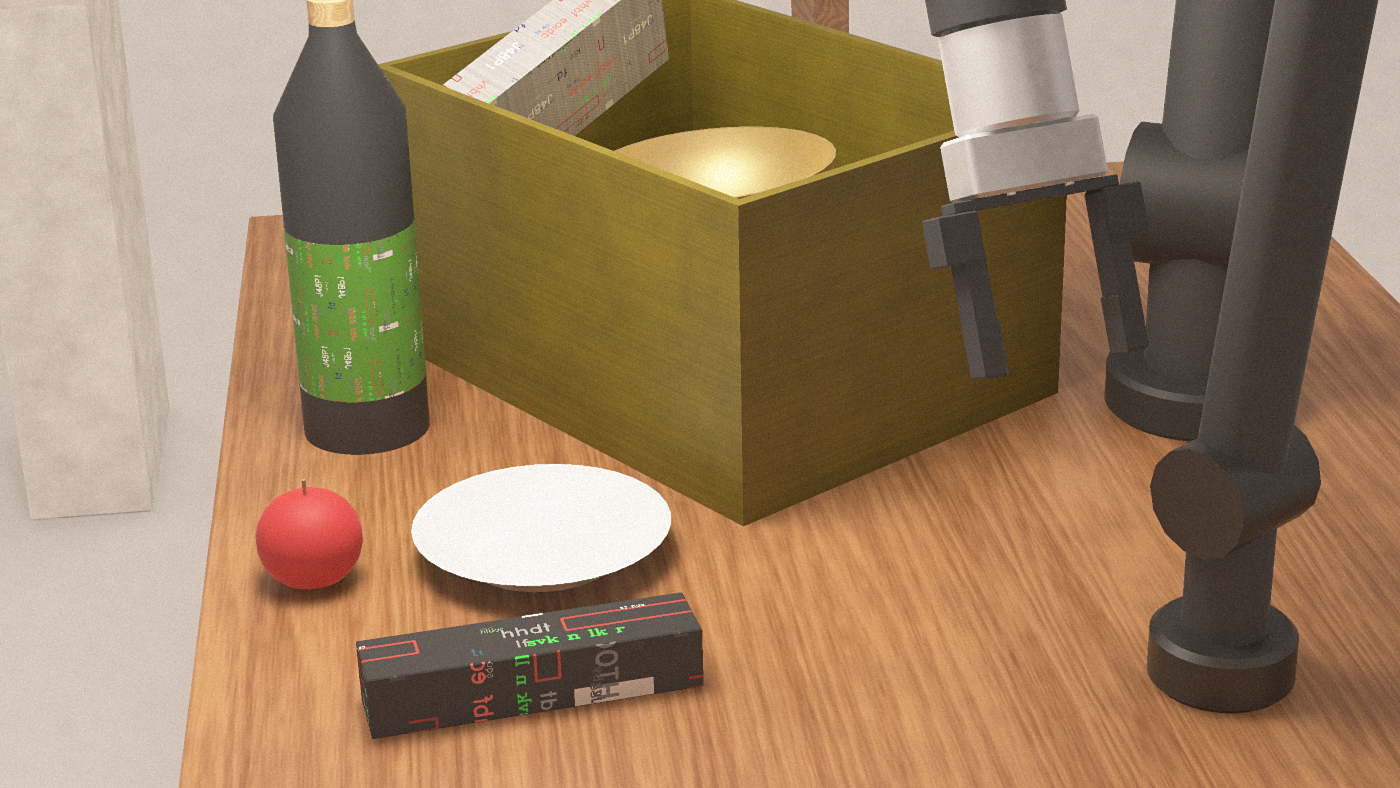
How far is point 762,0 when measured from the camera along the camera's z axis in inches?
216.34

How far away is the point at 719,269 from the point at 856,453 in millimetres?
185

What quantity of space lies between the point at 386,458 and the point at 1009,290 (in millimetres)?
443

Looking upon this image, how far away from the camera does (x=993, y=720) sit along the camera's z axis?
134.8 centimetres

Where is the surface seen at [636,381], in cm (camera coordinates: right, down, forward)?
(-4.2, -0.8, 160.8)

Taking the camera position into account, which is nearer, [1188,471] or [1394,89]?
[1188,471]

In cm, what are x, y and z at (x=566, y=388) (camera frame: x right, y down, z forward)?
(-9.2, -0.4, 167.7)

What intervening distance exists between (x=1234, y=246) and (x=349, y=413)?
2.164ft

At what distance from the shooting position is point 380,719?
1340 millimetres

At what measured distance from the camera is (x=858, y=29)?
5.269 metres

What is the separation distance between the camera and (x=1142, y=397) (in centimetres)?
166.2

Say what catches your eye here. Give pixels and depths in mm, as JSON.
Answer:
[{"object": "bottle", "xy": [350, 243], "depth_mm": 1605}]

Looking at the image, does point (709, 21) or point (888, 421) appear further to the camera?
point (709, 21)

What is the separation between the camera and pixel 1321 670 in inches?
54.66

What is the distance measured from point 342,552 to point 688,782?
0.297 metres

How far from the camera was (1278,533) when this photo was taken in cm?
153.8

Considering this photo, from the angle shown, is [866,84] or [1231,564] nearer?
[1231,564]

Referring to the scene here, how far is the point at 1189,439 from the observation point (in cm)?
165.7
